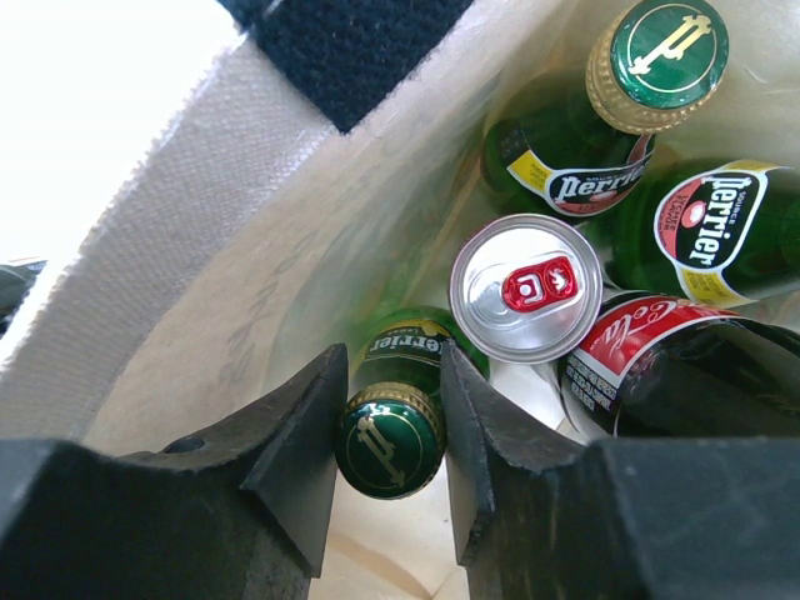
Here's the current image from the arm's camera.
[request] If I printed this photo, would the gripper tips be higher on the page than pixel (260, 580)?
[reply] yes
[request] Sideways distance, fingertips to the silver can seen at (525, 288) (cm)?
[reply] right by 4.4 centimetres
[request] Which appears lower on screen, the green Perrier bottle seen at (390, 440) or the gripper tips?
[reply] the green Perrier bottle seen at (390, 440)
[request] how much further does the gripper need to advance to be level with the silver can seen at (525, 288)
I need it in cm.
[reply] 2.8 centimetres
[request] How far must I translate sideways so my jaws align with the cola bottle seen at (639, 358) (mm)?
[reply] right by 68 millimetres
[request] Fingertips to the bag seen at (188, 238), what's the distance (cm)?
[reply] 9.2 centimetres
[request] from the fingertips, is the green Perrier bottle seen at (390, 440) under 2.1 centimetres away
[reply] no
